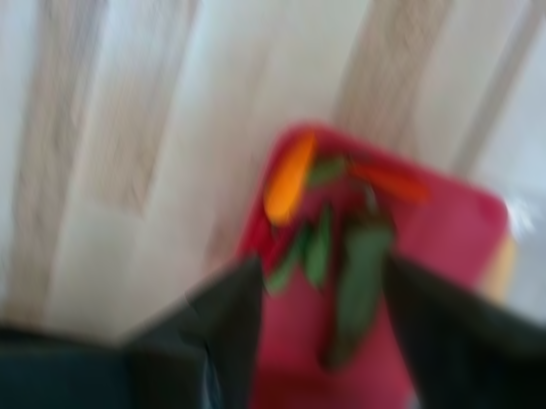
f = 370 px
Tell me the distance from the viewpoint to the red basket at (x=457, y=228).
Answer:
206 millimeters
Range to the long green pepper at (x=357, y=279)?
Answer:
217 millimeters
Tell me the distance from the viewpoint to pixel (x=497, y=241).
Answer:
181 millimeters
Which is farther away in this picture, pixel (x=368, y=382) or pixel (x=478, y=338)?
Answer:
pixel (x=368, y=382)
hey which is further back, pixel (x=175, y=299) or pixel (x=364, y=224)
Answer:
pixel (x=175, y=299)
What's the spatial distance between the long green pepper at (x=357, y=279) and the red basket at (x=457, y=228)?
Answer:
64 millimeters
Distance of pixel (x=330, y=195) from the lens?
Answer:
234 millimeters
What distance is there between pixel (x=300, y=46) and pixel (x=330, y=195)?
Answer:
90 millimeters
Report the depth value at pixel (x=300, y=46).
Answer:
208 millimeters
